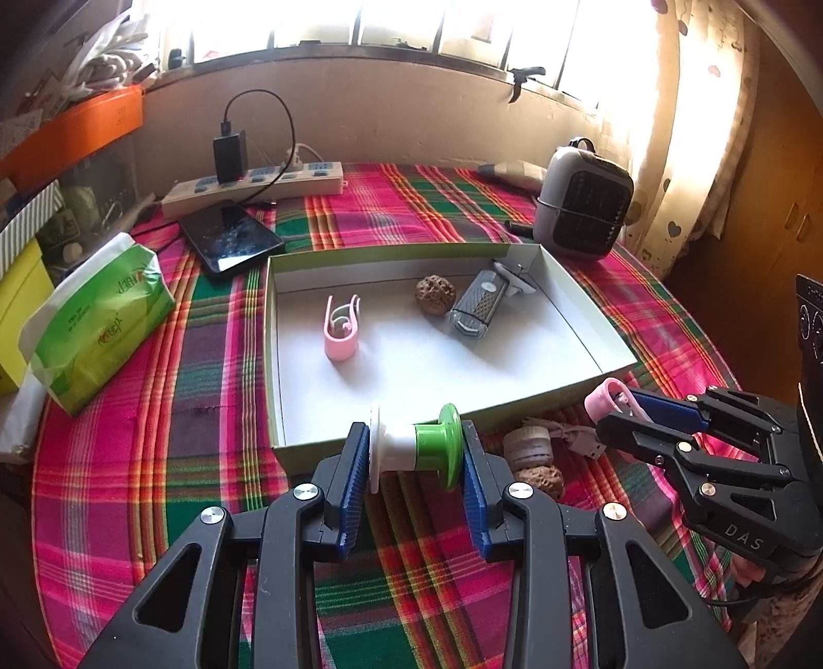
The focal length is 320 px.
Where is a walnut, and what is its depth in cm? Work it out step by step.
Position in the image: (435, 294)
Opposite edges: (415, 290), (454, 300)
Size in pixels = √((454 - 415)² + (300 - 290)²) = 40 px
True size ≈ 2.9 cm
Depth = focal length × true size / size in pixels = 320 × 2.9 / 40 = 23.2 cm
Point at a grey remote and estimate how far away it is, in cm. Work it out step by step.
Position in the image: (477, 307)
Opposite edges: (465, 291), (494, 313)
Size in pixels = √((494 - 465)² + (313 - 291)²) = 36 px
True size ≈ 2.6 cm
Depth = focal length × true size / size in pixels = 320 × 2.6 / 36 = 23.1 cm
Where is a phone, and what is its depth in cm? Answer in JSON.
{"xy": [230, 239], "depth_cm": 26.1}
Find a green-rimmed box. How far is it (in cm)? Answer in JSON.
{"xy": [582, 304], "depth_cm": 23.8}
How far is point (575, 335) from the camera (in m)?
0.249
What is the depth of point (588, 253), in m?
0.331
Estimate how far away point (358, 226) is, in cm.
31.3
